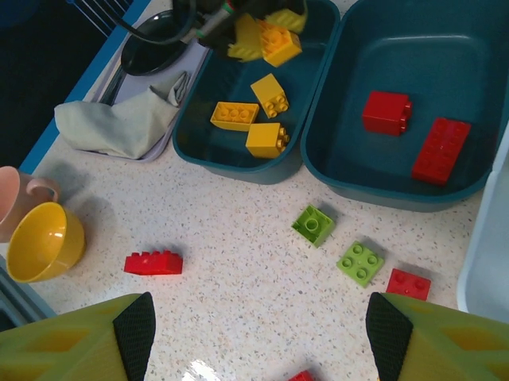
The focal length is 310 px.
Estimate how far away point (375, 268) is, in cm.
28.2
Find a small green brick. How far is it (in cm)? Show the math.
Pixel: (359, 262)
Edges: (346, 252), (375, 274)
Size in pixels = sqrt((375 - 346)^2 + (274 - 252)^2) = 36 px
Actual size ≈ 3.2 cm
Distance = focal length * actual size / size in pixels = 310 * 3.2 / 36 = 27.6 cm
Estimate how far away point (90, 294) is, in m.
0.421
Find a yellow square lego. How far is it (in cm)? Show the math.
Pixel: (267, 89)
Edges: (261, 79), (280, 112)
Size in pixels = sqrt((280 - 261)^2 + (112 - 79)^2) = 38 px
Actual size ≈ 4.9 cm
Distance = focal length * actual size / size in pixels = 310 * 4.9 / 38 = 40.0 cm
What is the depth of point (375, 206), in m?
0.322
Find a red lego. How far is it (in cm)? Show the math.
Pixel: (433, 166)
Edges: (426, 181), (453, 120)
Size in pixels = sqrt((453 - 426)^2 + (181 - 120)^2) = 67 px
Actual size ≈ 6.7 cm
Distance = focal length * actual size / size in pixels = 310 * 6.7 / 67 = 31.0 cm
